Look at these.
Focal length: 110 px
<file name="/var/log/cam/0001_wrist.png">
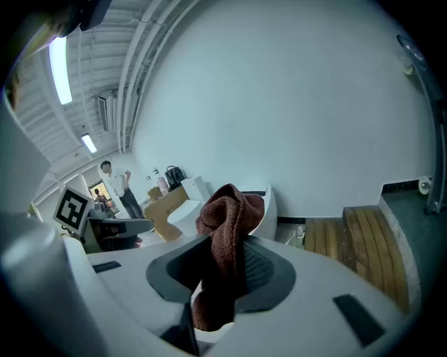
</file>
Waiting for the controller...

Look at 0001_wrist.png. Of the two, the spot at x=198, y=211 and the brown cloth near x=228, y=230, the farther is the spot at x=198, y=211.
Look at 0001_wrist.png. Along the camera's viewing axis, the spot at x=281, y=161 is 77.5 centimetres out.
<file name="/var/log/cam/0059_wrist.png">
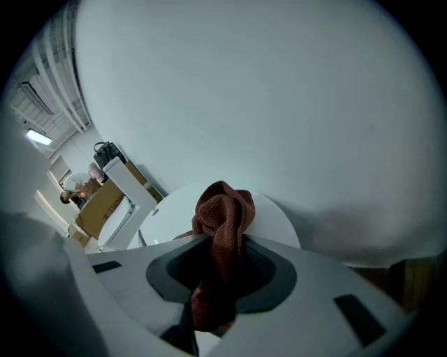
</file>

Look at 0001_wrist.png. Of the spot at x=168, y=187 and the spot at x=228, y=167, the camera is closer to the spot at x=228, y=167.
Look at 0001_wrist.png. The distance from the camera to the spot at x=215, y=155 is 114.6 centimetres.
